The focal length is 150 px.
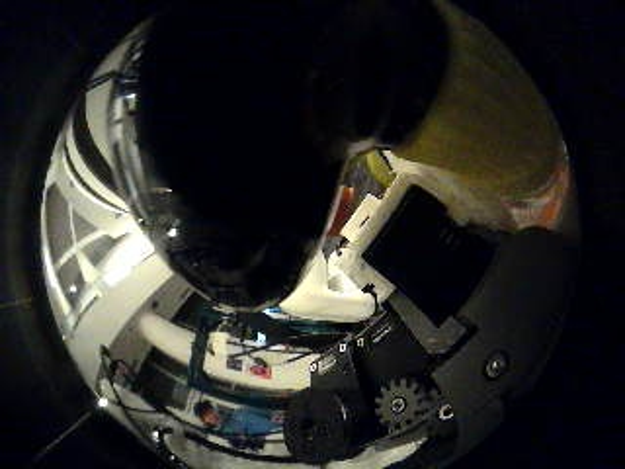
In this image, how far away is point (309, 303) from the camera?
9.35 inches

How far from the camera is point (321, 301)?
241mm

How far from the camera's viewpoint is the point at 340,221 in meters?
2.227

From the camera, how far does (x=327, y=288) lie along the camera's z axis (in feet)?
0.868

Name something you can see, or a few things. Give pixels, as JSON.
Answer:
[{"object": "dark mass", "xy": [252, 147]}]

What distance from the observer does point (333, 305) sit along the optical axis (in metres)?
0.245

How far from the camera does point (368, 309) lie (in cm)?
26.5

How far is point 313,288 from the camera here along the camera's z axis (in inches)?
9.70

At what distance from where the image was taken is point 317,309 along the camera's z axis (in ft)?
0.783
